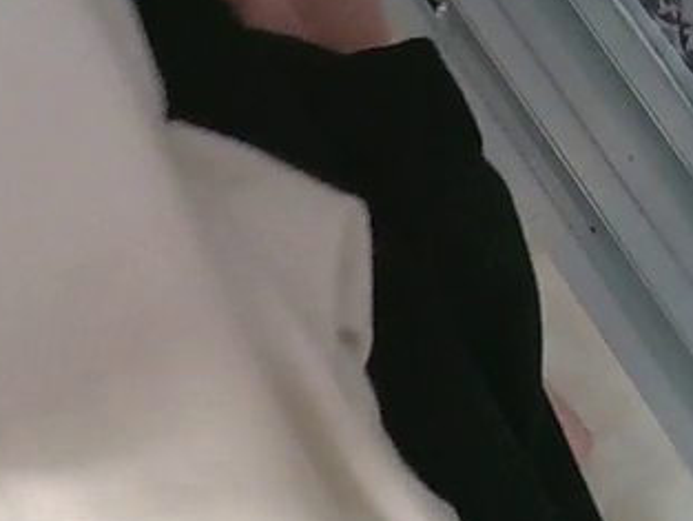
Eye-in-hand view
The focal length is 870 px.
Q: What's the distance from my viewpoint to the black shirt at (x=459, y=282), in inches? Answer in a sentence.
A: Along the camera's viewing axis, the black shirt at (x=459, y=282) is 6.2 in out.
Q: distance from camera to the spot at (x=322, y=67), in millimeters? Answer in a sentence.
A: The estimated depth of the spot at (x=322, y=67) from the camera is 164 mm.
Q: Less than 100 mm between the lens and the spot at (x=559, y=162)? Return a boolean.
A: false
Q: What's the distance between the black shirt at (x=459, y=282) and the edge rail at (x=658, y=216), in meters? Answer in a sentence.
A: The real-world distance between the black shirt at (x=459, y=282) and the edge rail at (x=658, y=216) is approximately 0.106 m.
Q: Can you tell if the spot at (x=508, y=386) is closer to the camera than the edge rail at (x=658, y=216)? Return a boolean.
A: true
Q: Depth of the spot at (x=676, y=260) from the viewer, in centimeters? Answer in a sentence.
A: The camera is separated from the spot at (x=676, y=260) by 23.9 cm.
